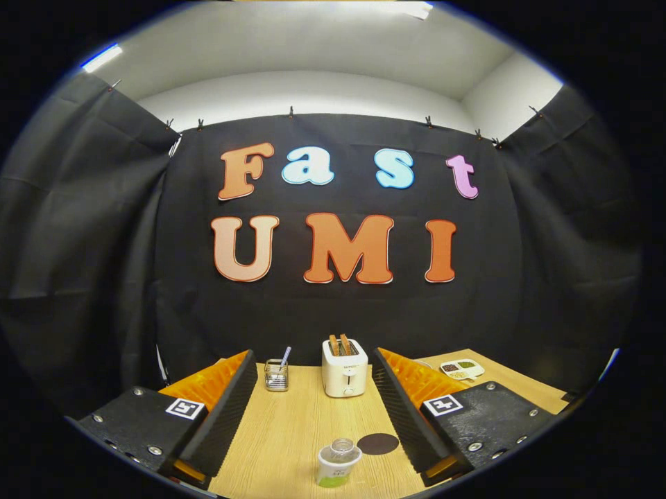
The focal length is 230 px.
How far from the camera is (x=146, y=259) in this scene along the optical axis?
0.733 metres

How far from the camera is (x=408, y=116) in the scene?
1.146m

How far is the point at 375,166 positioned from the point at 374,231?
0.353m

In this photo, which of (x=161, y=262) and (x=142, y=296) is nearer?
(x=142, y=296)

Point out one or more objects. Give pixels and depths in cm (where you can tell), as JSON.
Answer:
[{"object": "small clear cup", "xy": [338, 461]}, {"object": "dark round coaster", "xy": [377, 443]}, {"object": "white toaster", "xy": [344, 368], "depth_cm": 51.2}, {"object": "little wire holder", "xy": [276, 375]}, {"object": "small white divided dish", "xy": [462, 368], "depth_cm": 62.1}]

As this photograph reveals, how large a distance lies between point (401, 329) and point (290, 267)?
0.520 meters

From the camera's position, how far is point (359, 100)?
1140mm

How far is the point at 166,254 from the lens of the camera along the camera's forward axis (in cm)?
79.9

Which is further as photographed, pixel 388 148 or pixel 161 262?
pixel 388 148

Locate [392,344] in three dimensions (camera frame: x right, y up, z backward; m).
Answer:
(0.245, -0.431, -0.815)

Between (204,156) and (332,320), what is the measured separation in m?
1.046

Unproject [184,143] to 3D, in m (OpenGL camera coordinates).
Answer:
(-0.776, 0.677, -0.905)

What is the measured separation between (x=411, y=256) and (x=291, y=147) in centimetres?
75.7

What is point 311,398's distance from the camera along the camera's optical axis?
1.660 feet

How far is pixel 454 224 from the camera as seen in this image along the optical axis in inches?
36.77

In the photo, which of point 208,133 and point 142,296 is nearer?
point 142,296

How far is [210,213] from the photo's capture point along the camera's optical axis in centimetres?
85.4

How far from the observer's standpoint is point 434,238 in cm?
90.9
